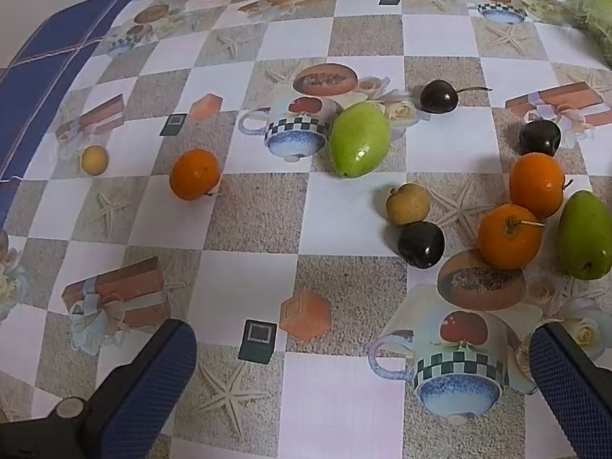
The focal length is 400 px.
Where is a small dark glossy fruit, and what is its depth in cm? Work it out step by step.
Pixel: (422, 241)
Edge pixels: (397, 244), (444, 244)
Span in pixels = 444 - 397 = 47 px
True span ≈ 2.7 cm
Distance = focal length · true span / span in pixels = 400 · 2.7 / 47 = 23.0 cm
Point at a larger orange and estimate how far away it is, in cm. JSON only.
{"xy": [535, 183], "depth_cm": 21.8}
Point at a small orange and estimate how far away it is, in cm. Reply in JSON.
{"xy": [194, 174], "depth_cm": 24.9}
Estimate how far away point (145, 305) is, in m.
0.23
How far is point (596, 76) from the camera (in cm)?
30.5
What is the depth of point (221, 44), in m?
0.36
